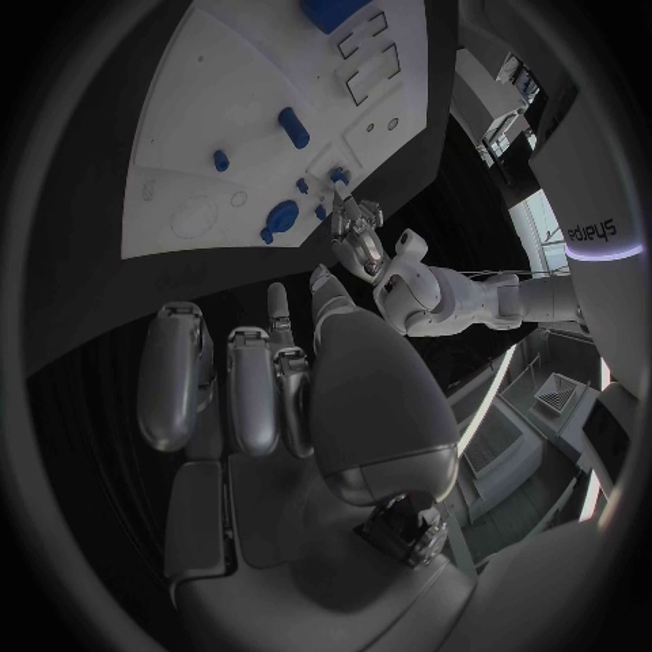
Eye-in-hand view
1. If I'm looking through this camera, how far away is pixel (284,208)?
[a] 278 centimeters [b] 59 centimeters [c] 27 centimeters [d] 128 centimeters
[c] 27 centimeters
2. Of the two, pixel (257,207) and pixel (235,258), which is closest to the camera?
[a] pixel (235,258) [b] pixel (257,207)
[b] pixel (257,207)
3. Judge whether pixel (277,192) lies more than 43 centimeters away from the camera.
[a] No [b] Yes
[a] No
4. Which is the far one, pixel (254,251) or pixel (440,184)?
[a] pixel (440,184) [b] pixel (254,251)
[a] pixel (440,184)
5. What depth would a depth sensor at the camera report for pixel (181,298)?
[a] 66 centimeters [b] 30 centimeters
[b] 30 centimeters
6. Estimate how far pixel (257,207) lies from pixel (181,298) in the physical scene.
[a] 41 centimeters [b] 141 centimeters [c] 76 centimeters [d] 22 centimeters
[d] 22 centimeters
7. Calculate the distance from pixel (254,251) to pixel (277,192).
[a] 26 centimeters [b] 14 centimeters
[b] 14 centimeters
